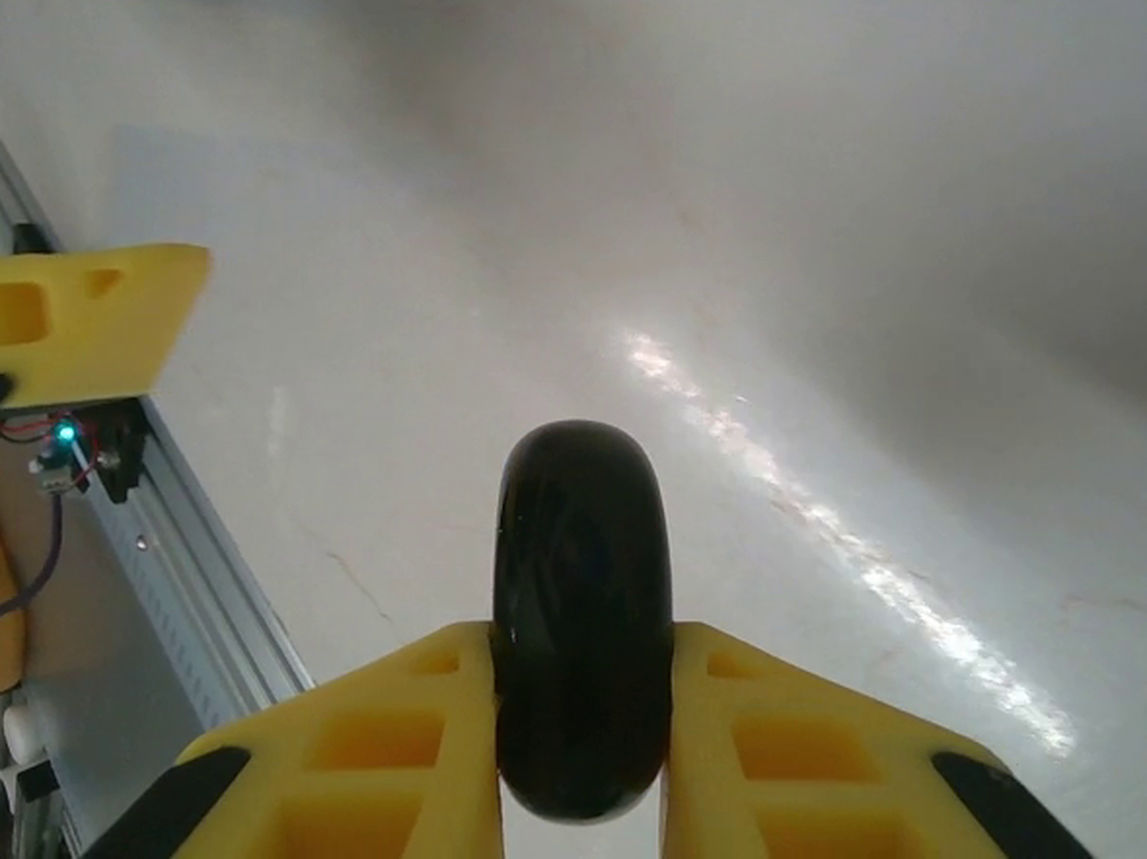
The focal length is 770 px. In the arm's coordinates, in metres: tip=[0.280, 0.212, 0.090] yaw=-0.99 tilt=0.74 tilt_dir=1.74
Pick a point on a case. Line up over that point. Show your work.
Case: at (581, 548)
Going straight down, the gripper lands at: (834, 507)
Gap right in the picture: about 0.004 m
Gap up in the picture: about 0.019 m, ignoring height (the point only appears below the landing spot because of the viewpoint)
Picture right, in the arm's axes = (cos(yaw), sin(yaw)) = (cos(-0.99), sin(-0.99)) = (0.549, -0.836)
Picture up, in the arm's axes = (-sin(yaw), cos(yaw)) = (0.836, 0.549)
Move = gap right * picture right + gap up * picture up = 0.004 * (0.549, -0.836) + 0.019 * (0.836, 0.549) = (0.018, 0.007) m
Target = tip + move = (0.280, 0.212) + (0.018, 0.007) = (0.298, 0.219) m
Distance to move = sqrt(0.018^2 + 0.007^2) = 0.019 m
Lined up before the move (within 0.02 m)? 0.019 < 0.02, so yes
